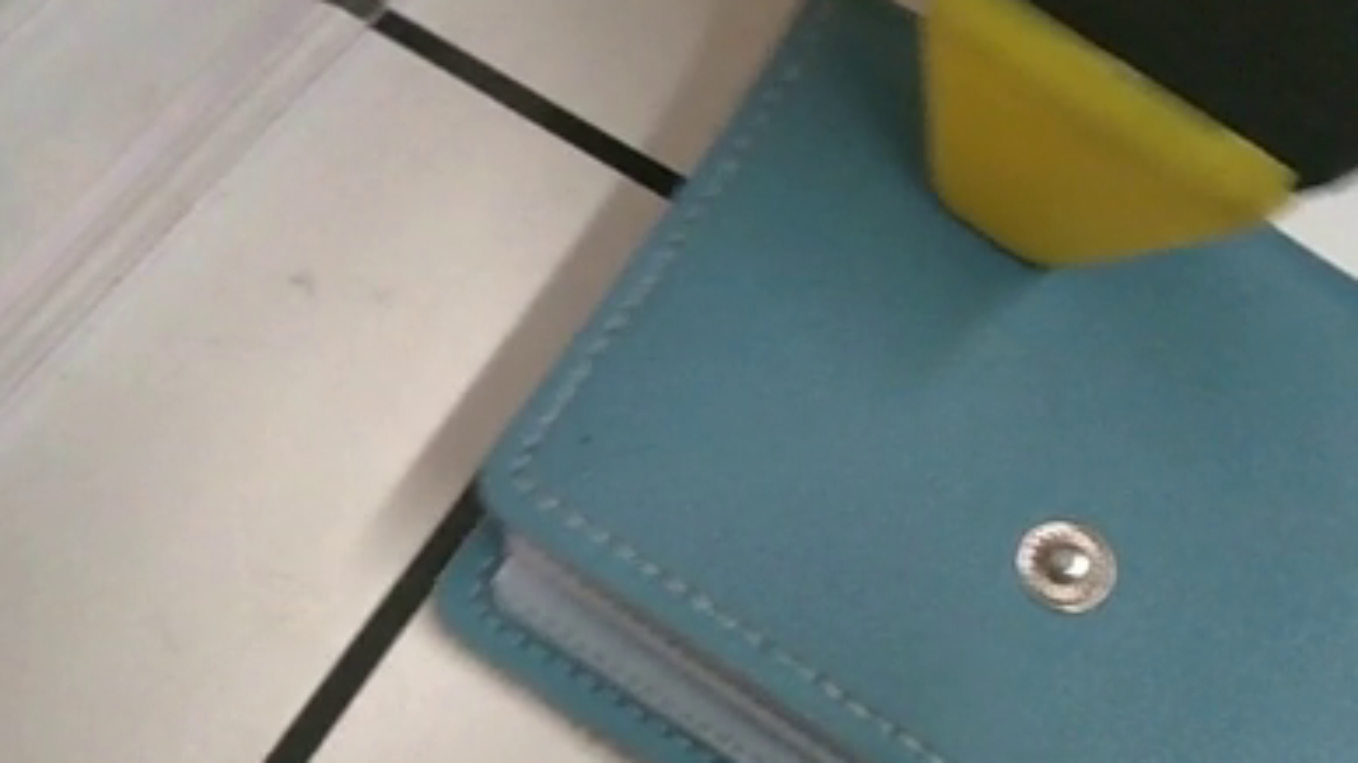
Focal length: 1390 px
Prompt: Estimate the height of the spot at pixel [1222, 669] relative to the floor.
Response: 19 millimetres

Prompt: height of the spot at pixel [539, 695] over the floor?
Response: 0 millimetres

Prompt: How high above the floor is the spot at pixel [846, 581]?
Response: 19 millimetres

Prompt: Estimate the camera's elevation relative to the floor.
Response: 147 millimetres

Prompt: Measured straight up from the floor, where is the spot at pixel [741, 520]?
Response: 19 millimetres

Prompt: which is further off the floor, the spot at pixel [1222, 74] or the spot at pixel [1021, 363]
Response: the spot at pixel [1222, 74]

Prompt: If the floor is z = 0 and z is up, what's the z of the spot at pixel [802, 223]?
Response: 19 millimetres

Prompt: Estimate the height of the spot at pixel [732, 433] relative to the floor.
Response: 19 millimetres

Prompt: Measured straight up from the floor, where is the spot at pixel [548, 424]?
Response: 19 millimetres

